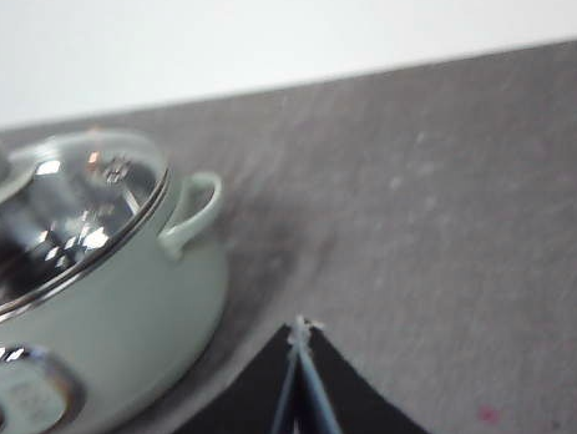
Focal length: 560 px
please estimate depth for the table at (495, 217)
The estimated depth of the table at (495, 217) from the camera is 462 millimetres.
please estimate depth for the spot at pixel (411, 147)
The estimated depth of the spot at pixel (411, 147) from the camera is 585 millimetres.
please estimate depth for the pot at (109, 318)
The estimated depth of the pot at (109, 318) from the camera is 350 millimetres.
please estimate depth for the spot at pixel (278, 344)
The estimated depth of the spot at pixel (278, 344) from the camera is 114 millimetres.
